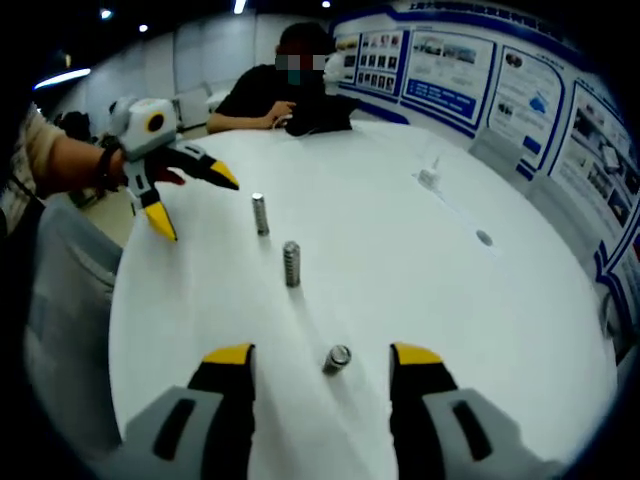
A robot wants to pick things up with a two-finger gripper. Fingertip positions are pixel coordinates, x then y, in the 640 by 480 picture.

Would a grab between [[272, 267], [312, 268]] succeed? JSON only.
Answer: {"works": true}

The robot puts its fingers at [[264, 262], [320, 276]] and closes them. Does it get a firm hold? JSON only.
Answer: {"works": true}

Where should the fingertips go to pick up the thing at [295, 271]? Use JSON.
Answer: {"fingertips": [[284, 283], [302, 252]]}

